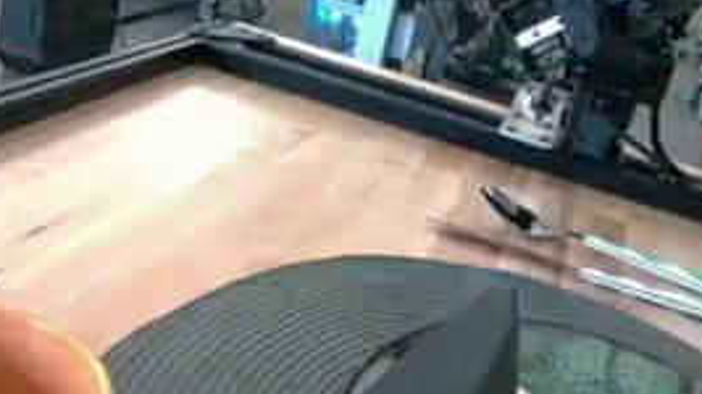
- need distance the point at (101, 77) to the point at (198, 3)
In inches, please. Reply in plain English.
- The distance separating the point at (101, 77) and the point at (198, 3) is roughly 125.9 in.
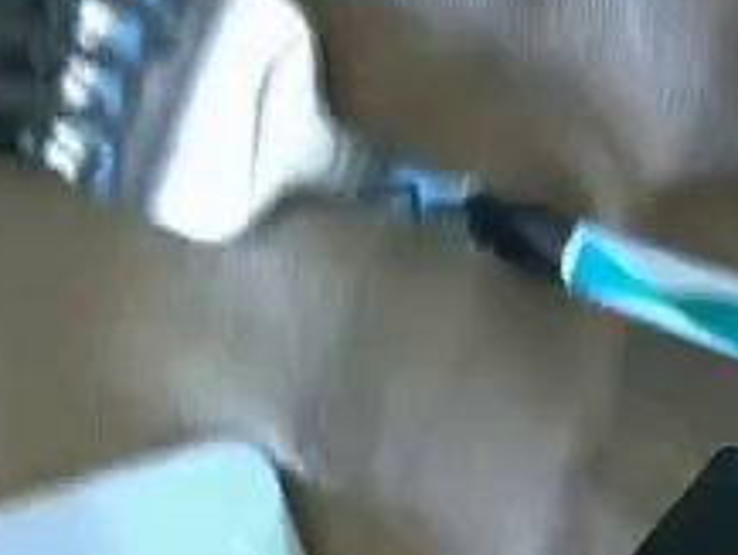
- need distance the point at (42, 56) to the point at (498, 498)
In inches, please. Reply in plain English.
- The distance separating the point at (42, 56) and the point at (498, 498) is roughly 2.7 in.
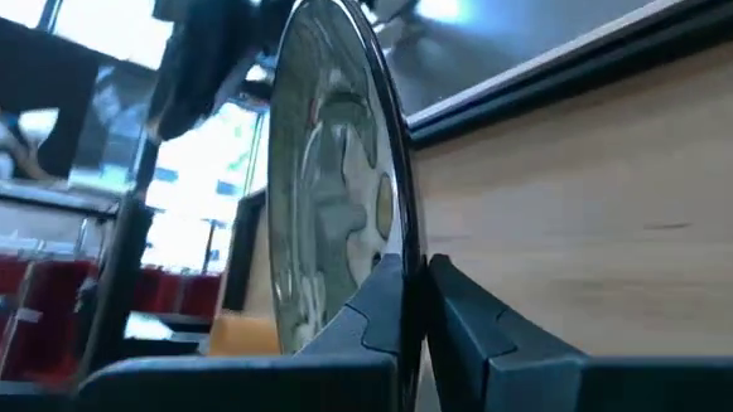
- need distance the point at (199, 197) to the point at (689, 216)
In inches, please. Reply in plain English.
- The distance separating the point at (199, 197) and the point at (689, 216) is roughly 127.9 in.
